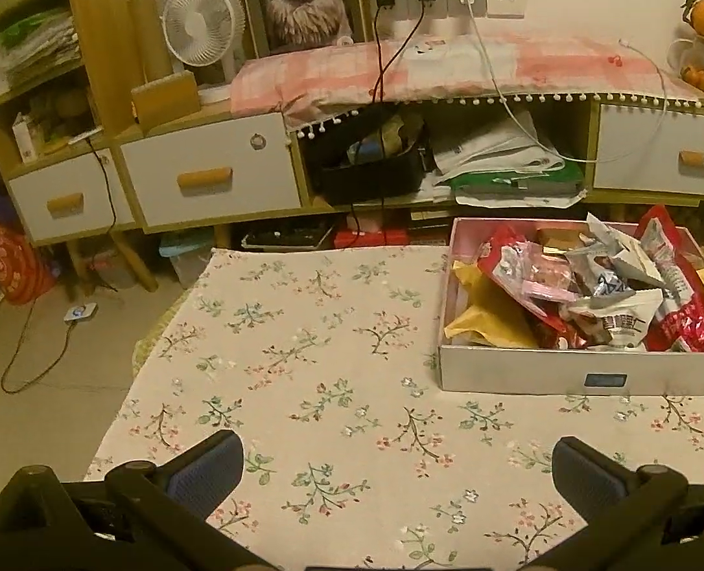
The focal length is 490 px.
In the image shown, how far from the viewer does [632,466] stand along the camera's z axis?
0.269 metres

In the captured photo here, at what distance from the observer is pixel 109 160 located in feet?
3.019

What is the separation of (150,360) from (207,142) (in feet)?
1.880

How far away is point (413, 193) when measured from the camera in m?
0.894

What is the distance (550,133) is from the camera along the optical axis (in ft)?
2.986

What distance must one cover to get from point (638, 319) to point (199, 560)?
0.342 m

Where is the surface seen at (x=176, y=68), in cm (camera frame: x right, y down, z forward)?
(-39.1, -47.8, 93.8)

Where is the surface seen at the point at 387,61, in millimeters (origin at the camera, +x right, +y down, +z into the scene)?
(56, -408, 809)

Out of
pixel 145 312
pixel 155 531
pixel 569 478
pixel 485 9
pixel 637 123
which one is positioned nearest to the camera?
pixel 155 531

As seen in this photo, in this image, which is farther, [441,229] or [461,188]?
[441,229]

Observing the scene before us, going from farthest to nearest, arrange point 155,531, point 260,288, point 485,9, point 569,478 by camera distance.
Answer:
point 485,9, point 260,288, point 569,478, point 155,531

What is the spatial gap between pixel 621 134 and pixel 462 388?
66.6 cm

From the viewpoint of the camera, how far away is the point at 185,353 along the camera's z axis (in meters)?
0.436

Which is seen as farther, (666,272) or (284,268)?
(284,268)

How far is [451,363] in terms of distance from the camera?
343mm

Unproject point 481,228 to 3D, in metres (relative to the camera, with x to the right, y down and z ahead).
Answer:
(0.133, -0.060, 0.485)

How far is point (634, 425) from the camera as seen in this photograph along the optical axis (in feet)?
0.968

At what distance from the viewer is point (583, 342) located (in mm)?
332

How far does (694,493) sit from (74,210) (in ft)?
3.966

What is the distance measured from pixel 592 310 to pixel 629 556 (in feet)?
1.012

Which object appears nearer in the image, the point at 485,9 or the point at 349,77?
the point at 349,77

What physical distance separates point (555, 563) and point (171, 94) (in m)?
1.000

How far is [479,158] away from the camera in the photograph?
85.9cm
